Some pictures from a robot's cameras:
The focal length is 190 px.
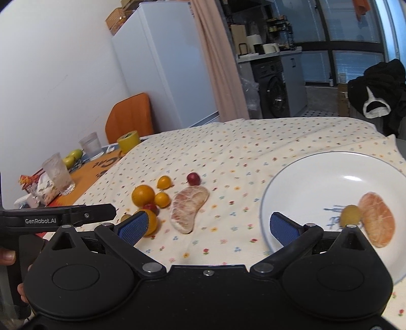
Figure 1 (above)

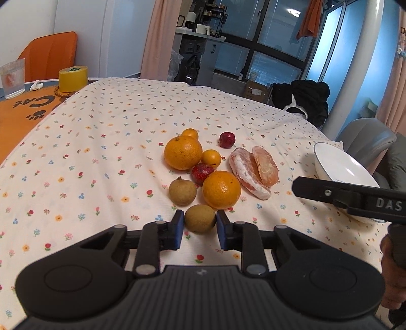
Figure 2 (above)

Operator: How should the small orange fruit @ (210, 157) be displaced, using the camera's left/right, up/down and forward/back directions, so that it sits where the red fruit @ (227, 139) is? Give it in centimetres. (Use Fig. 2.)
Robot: 2.8 right; 3.1 up; 5.1 forward
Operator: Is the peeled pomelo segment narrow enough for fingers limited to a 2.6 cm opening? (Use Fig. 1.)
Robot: No
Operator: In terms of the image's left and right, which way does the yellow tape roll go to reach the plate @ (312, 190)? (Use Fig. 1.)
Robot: right
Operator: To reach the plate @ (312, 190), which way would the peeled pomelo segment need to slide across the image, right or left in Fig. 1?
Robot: right
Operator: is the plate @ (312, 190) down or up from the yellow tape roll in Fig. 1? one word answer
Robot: down
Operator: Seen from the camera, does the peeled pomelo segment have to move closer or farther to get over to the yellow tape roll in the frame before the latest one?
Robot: farther
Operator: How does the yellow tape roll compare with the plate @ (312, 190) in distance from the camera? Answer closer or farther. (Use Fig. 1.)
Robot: farther
